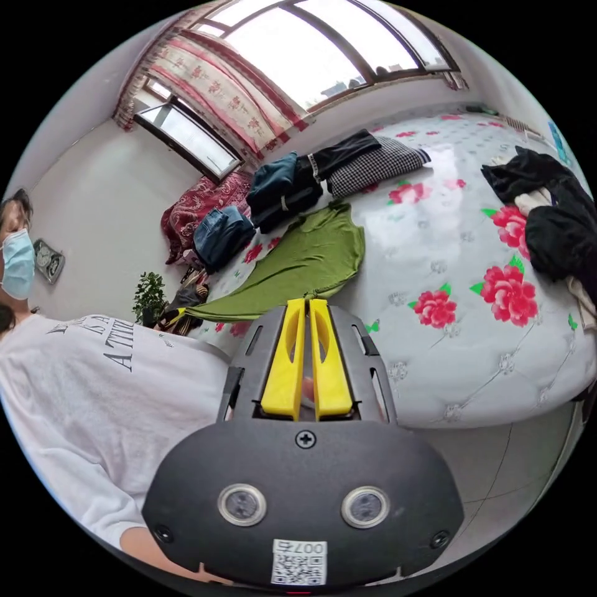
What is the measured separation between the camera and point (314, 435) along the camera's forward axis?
0.05m

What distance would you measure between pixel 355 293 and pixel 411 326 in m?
0.15

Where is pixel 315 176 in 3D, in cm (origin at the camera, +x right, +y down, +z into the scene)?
(6.6, -55.1, 63.2)

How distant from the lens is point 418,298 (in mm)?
293

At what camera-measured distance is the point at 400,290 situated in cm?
32.5

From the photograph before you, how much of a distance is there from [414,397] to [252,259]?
86.5cm

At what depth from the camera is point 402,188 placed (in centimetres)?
46.0

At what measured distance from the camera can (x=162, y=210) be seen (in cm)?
143.4

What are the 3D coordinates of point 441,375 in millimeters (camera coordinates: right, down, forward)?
(220, 108, 206)

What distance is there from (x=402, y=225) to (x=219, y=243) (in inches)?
37.03

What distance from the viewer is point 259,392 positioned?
0.06 meters

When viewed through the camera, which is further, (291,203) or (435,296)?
(291,203)

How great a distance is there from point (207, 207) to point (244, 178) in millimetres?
643

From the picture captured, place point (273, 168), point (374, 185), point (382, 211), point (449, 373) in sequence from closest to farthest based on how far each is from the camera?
point (449, 373) < point (382, 211) < point (374, 185) < point (273, 168)

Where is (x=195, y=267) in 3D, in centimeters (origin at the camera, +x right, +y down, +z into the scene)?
(-98.3, -35.8, 145.8)

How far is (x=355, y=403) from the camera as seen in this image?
0.06 m

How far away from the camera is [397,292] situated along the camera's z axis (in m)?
0.33

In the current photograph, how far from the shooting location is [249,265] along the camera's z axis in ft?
2.78

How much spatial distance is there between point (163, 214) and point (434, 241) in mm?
2303

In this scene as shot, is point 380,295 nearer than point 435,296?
No

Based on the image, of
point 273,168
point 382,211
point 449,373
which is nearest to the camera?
point 449,373

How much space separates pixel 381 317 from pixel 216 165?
2.32 meters

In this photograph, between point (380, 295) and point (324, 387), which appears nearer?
point (324, 387)
